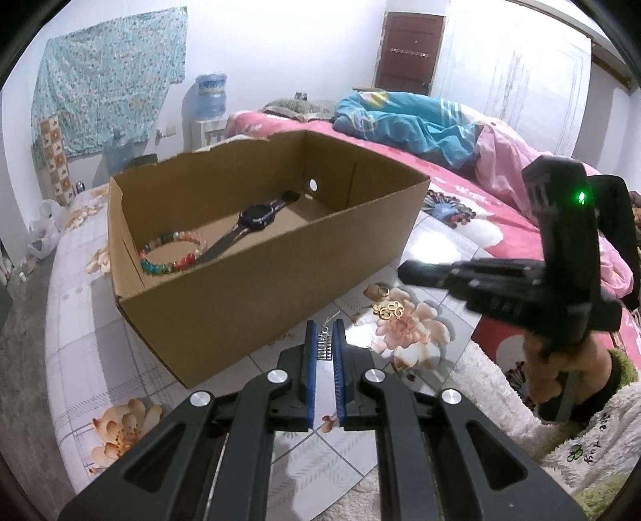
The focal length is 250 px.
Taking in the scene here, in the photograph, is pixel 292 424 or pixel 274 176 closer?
pixel 292 424

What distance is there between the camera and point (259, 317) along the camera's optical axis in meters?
0.169

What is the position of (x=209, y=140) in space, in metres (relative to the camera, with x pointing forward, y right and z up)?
(1.620, -0.880, 1.034)

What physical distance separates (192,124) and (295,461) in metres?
2.205

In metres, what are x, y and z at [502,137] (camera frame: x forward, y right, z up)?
(0.487, 0.524, 0.385)

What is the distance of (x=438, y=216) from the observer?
389 mm

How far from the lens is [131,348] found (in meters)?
0.173

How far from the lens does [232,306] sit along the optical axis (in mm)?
141

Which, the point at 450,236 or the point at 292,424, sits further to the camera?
the point at 450,236

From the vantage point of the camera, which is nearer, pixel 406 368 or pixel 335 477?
pixel 335 477

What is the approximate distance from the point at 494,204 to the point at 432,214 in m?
0.238

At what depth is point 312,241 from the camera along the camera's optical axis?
156 mm

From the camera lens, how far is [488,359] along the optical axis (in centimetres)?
21.4

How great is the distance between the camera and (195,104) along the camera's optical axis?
1.470m

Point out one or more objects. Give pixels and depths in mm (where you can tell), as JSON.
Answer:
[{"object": "floral bedspread", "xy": [441, 241], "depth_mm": 332}, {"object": "multicoloured bead bracelet", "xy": [172, 255]}, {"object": "cardboard box", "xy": [248, 297], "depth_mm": 146}, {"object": "black watch", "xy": [254, 221], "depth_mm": 313}, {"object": "small silver earring", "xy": [323, 346]}, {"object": "blue blanket", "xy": [405, 124], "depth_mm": 619}]

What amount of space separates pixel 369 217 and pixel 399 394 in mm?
147

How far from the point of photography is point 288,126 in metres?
0.658

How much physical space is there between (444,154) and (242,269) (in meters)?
0.700
